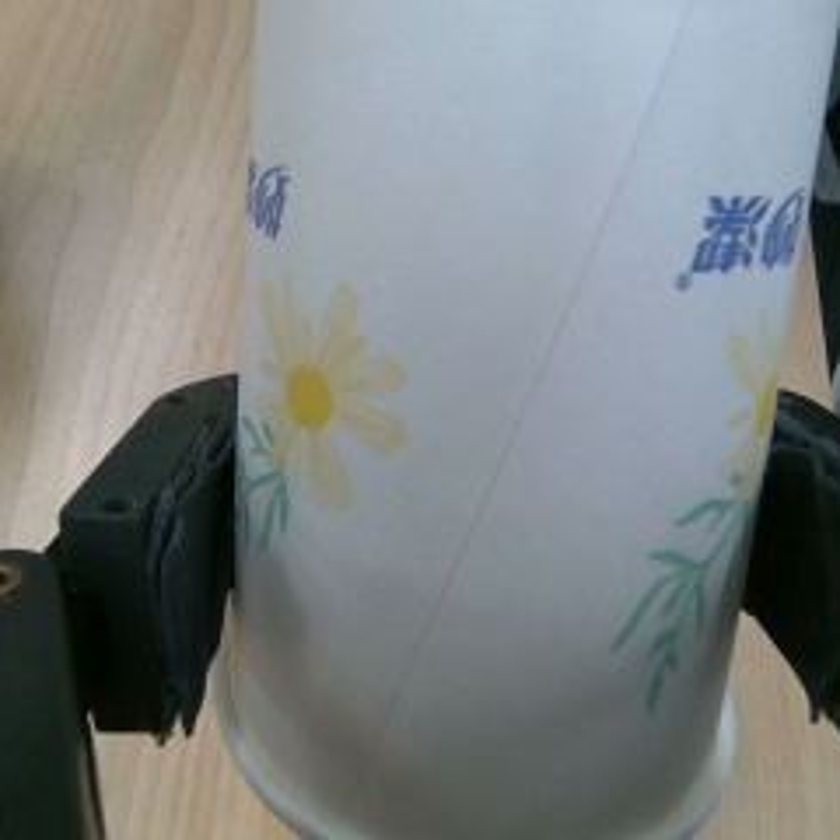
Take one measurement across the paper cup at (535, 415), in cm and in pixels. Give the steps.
Real size ≈ 5.2 cm
Edges: (244, 397), (768, 430)
Size in the image = √((768 - 244)² + (430 - 397)²) = 525 px
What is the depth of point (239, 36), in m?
0.269
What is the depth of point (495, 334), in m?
0.063
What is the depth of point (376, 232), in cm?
6.4
